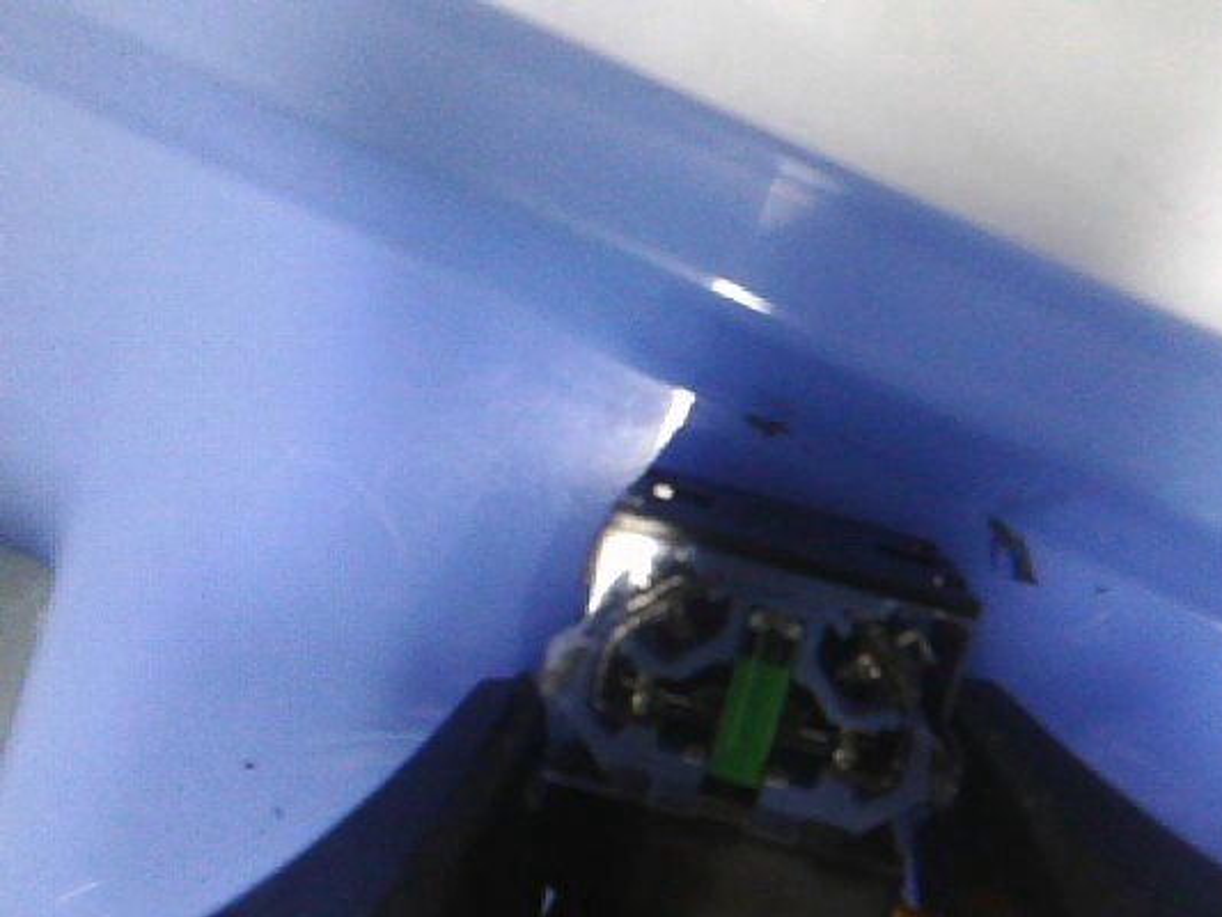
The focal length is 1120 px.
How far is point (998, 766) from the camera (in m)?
0.099
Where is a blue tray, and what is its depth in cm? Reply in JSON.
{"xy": [345, 459], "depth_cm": 13.1}
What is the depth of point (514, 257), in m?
0.111
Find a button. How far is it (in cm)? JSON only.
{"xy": [757, 688], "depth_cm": 10.2}
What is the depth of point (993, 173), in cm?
12.3
